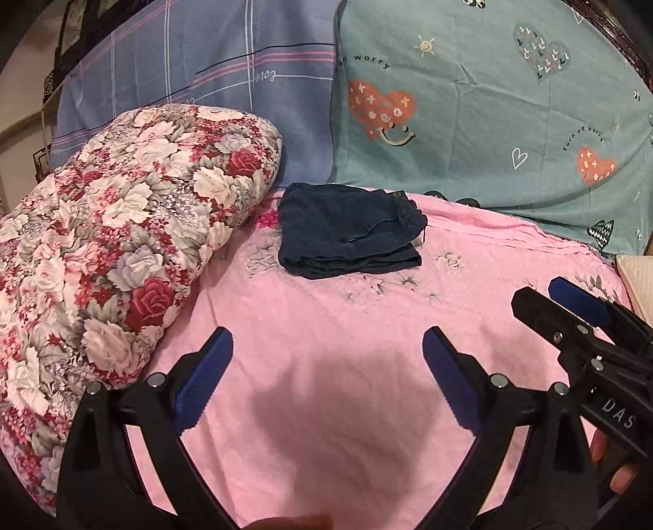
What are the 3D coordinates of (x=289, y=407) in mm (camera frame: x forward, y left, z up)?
(213, 35, -144)

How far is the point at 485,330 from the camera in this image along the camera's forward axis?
282 millimetres

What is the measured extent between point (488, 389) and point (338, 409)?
186 mm

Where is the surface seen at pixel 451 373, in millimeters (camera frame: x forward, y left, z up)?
(83, -50, -45)

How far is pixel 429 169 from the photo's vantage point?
20.04 inches

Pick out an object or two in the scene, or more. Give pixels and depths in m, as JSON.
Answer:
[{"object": "quilt", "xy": [123, 228], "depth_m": 0.230}, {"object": "bedsheet", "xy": [327, 327], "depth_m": 0.293}]

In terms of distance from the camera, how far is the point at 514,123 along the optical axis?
36.2cm

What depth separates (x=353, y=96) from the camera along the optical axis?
45.7 cm

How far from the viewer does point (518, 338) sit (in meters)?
0.265

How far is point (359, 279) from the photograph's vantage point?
0.352 metres

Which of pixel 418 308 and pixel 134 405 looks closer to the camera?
pixel 134 405

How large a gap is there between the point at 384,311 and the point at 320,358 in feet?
0.345

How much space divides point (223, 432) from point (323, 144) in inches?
20.25

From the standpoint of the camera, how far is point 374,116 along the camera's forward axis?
0.469 m

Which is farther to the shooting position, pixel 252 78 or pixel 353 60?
pixel 252 78

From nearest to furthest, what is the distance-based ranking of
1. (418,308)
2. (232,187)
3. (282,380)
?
1. (282,380)
2. (418,308)
3. (232,187)

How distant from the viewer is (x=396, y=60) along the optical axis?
36.5 cm

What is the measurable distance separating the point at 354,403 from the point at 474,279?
274 millimetres
